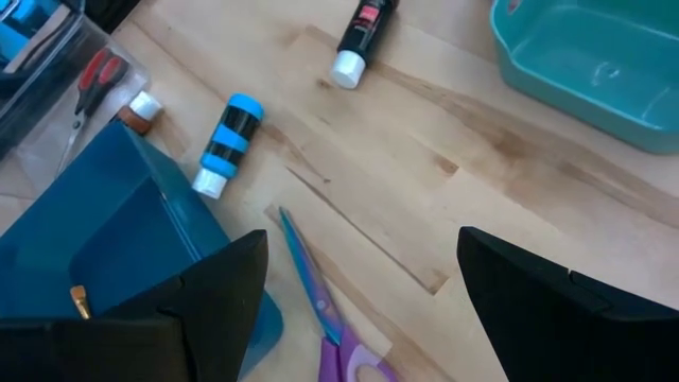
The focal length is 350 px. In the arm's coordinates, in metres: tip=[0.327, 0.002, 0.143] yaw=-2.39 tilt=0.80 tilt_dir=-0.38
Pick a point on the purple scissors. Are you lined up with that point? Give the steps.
Purple scissors: at (345, 353)
Spot straight below the gripper: (441, 284)
Gap right in the image ≈ -0.067 m
Gap up in the image ≈ -0.045 m
Image right, in the arm's axes = (cos(yaw), sin(yaw)) = (cos(-2.39), sin(-2.39)) = (-0.731, -0.683)
Image up, in the arm's axes = (-sin(yaw), cos(yaw)) = (0.683, -0.731)
Move = gap right × image right + gap up × image up = -0.067 × (-0.731, -0.683) + (-0.045) × (0.683, -0.731) = (0.018, 0.079) m
Goal = tip + move = (0.327, 0.002) + (0.018, 0.079) = (0.345, 0.081) m
Distance to move = √(0.018² + 0.079²) = 0.081 m
Lined up (within 0.02 m)? 0.081 ≥ 0.02, so no
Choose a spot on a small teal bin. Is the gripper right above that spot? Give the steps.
Small teal bin: at (588, 51)
Spot straight below the gripper: (441, 284)
Gap right in the image ≈ 0.122 m
Gap up in the image ≈ 0.163 m
Image right, in the arm's axes = (cos(yaw), sin(yaw)) = (cos(-2.39), sin(-2.39)) = (-0.731, -0.683)
Image up, in the arm's axes = (-sin(yaw), cos(yaw)) = (0.683, -0.731)
Move = gap right × image right + gap up × image up = 0.122 × (-0.731, -0.683) + 0.163 × (0.683, -0.731) = (0.022, -0.202) m
Goal = tip + move = (0.327, 0.002) + (0.022, -0.202) = (0.349, -0.200) m
Distance to move = √(0.022² + (-0.202)²) = 0.203 m
Lined up (within 0.02 m)? 0.203 ≥ 0.02, so no
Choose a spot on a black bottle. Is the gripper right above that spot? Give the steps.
Black bottle: at (357, 52)
Spot straight below the gripper: (441, 284)
Gap right in the image ≈ -0.048 m
Gap up in the image ≈ 0.193 m
Image right, in the arm's axes = (cos(yaw), sin(yaw)) = (cos(-2.39), sin(-2.39)) = (-0.731, -0.683)
Image up, in the arm's axes = (-sin(yaw), cos(yaw)) = (0.683, -0.731)
Move = gap right × image right + gap up × image up = -0.048 × (-0.731, -0.683) + 0.193 × (0.683, -0.731) = (0.167, -0.108) m
Goal = tip + move = (0.327, 0.002) + (0.167, -0.108) = (0.494, -0.106) m
Distance to move = √(0.167² + (-0.108)²) = 0.199 m
Lined up (within 0.02 m)? 0.199 ≥ 0.02, so no
